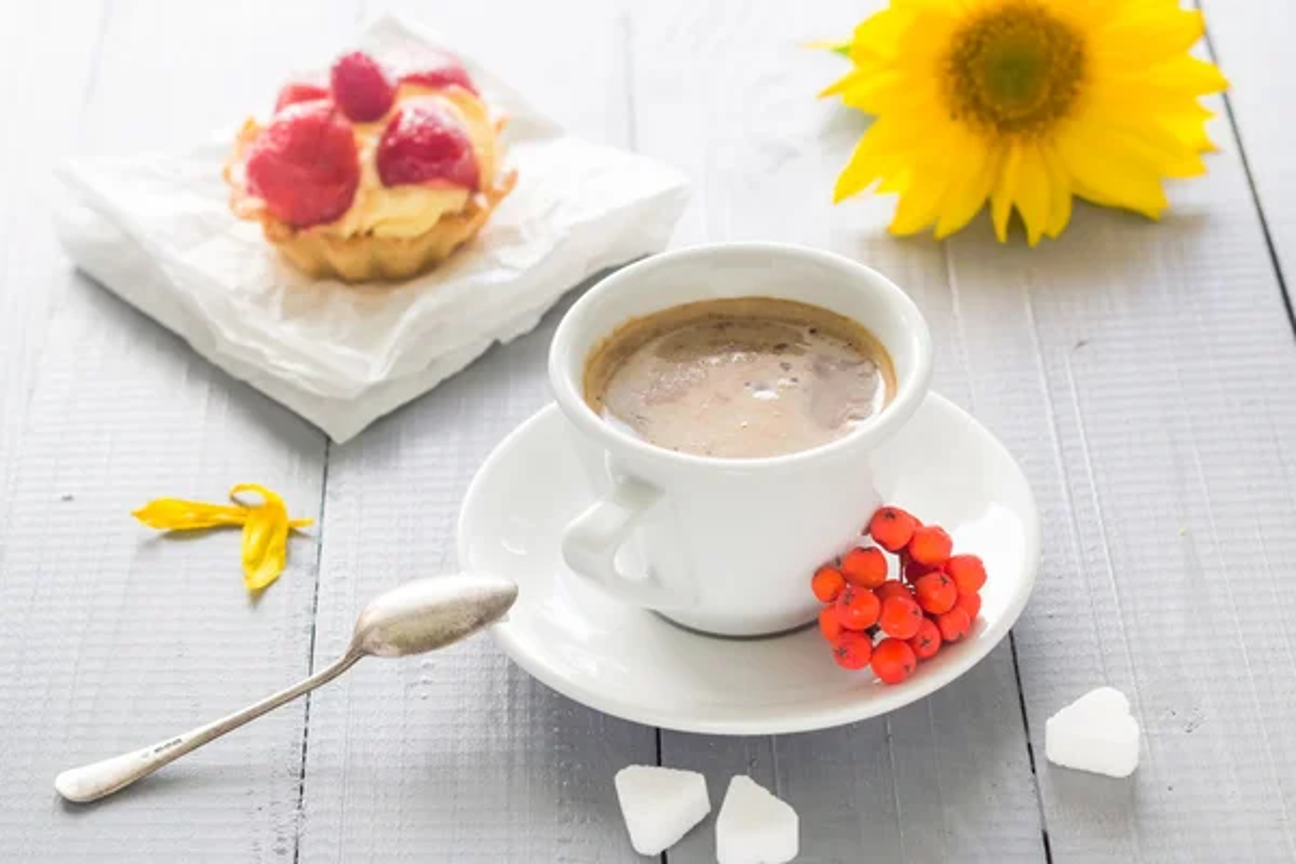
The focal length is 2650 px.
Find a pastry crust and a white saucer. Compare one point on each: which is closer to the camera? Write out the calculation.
Pastry crust: pixel (370, 245), depth: about 79.6 cm
White saucer: pixel (718, 666), depth: about 65.1 cm
Compare the depths: 65.1 < 79.6
Answer: white saucer
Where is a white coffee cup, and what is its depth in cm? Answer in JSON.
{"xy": [726, 502], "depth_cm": 62.4}
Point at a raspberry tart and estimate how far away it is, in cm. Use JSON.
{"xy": [372, 169], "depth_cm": 79.2}
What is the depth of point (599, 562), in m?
0.632
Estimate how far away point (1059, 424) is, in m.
0.753
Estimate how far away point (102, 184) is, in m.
0.836
